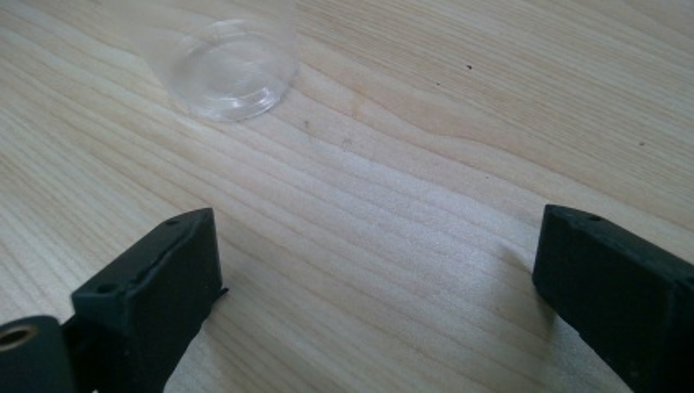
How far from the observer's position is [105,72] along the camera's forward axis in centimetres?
13.6

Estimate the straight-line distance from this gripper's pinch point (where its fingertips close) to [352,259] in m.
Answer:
0.017

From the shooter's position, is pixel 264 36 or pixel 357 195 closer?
pixel 357 195

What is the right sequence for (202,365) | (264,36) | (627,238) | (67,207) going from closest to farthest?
(627,238) → (202,365) → (67,207) → (264,36)

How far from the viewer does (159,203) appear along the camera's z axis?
0.360 ft

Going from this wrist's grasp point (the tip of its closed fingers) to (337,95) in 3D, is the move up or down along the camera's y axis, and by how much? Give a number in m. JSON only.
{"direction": "up", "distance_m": 0.043}

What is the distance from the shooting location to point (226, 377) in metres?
0.087

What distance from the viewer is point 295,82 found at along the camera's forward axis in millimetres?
134

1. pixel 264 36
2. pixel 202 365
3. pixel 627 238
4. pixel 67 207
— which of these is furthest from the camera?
pixel 264 36

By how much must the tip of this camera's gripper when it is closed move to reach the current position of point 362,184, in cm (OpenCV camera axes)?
(-0.4, -1.0, 0.1)

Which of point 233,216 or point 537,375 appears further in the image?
point 233,216

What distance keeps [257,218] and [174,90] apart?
63 millimetres

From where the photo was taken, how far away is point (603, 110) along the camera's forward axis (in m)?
0.127

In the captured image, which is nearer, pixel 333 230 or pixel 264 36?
pixel 333 230

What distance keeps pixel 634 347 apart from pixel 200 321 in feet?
0.272

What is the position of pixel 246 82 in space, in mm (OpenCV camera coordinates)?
(-37, -42, 131)

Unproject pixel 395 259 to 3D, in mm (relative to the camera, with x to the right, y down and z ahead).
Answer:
(14, 18, 102)

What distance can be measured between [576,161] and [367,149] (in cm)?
6.9

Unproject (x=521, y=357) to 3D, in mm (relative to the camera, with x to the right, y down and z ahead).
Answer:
(44, 41, 90)

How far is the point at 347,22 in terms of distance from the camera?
0.491ft

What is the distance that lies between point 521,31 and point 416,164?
0.082m

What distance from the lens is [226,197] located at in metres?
0.111

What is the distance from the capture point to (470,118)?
0.125 meters

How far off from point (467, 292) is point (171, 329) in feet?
0.239

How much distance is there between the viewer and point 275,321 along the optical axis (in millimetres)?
94

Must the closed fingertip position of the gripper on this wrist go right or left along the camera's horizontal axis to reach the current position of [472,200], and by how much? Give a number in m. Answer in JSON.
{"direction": "right", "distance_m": 0.030}

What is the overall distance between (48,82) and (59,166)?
0.138 feet
